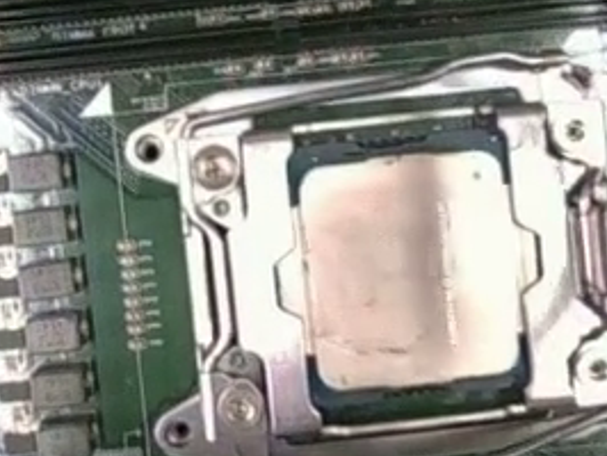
Prompt: What's the range from the camera to the surface at (3, 361)? Use a full sentence.
Response: As far as I can tell, the surface at (3, 361) is 17.7 cm from the camera.

Prompt: Measure how far the surface at (366, 208) and the surface at (236, 135) are from each other. Use a full sentence.
Response: The distance separating the surface at (366, 208) and the surface at (236, 135) is roughly 2.9 cm.

Prompt: How far into the scene is the surface at (366, 208), counting from the camera? Use a full sentence.
Response: The surface at (366, 208) is at a depth of 17.4 cm.

Prompt: At what distance from the camera does the surface at (160, 411) appear? Use a full sentence.
Response: The surface at (160, 411) has a depth from the camera of 18.0 cm.

Prompt: What's the z-distance of the surface at (236, 135) from the camera? Use a full sentence.
Response: The range from the camera to the surface at (236, 135) is 17.5 cm.

Prompt: Give me the depth of the surface at (135, 238). Use a full sentence.
Response: The estimated depth of the surface at (135, 238) from the camera is 17.8 cm.

